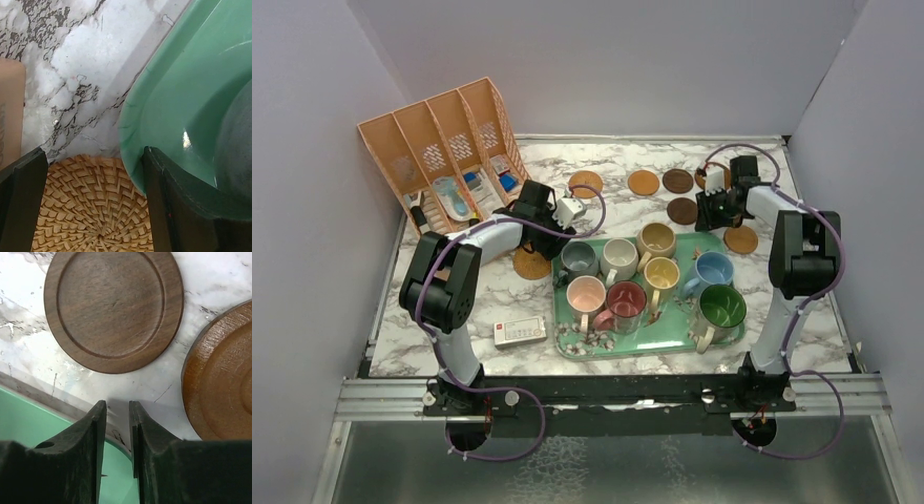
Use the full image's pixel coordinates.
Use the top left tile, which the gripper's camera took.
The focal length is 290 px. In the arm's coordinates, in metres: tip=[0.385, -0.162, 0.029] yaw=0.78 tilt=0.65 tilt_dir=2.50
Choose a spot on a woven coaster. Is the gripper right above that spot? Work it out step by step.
Woven coaster: pixel (90, 220)
Where the gripper would land: (97, 146)
Offset right in the image ~ -0.003 m
Offset up in the image ~ -0.046 m
Image right, in the arm's axes = (cos(yaw), sin(yaw)) = (cos(0.78), sin(0.78)) = (0.711, 0.703)
Image up, in the arm's axes = (-sin(yaw), cos(yaw)) = (-0.703, 0.711)
Move = offset right * image right + offset up * image up = -0.003 * (0.711, 0.703) + (-0.046) * (-0.703, 0.711) = (0.030, -0.035) m
Target = tip + move = (0.385, -0.162) + (0.030, -0.035) = (0.415, -0.197) m
Length of the move = sqrt(0.030**2 + (-0.035)**2) = 0.046 m
Lined up (within 0.02 m)? 0.046 >= 0.02, so no
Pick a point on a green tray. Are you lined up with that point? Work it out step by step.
Green tray: pixel (178, 78)
Where the gripper would land: (97, 146)
Offset right in the image ~ 0.043 m
Offset up in the image ~ 0.038 m
Image right, in the arm's axes = (cos(yaw), sin(yaw)) = (cos(0.78), sin(0.78)) = (0.711, 0.703)
Image up, in the arm's axes = (-sin(yaw), cos(yaw)) = (-0.703, 0.711)
Move = offset right * image right + offset up * image up = 0.043 * (0.711, 0.703) + 0.038 * (-0.703, 0.711) = (0.004, 0.057) m
Target = tip + move = (0.385, -0.162) + (0.004, 0.057) = (0.389, -0.105) m
Length of the move = sqrt(0.004**2 + 0.057**2) = 0.057 m
Lined up (within 0.02 m)? 0.057 >= 0.02, so no
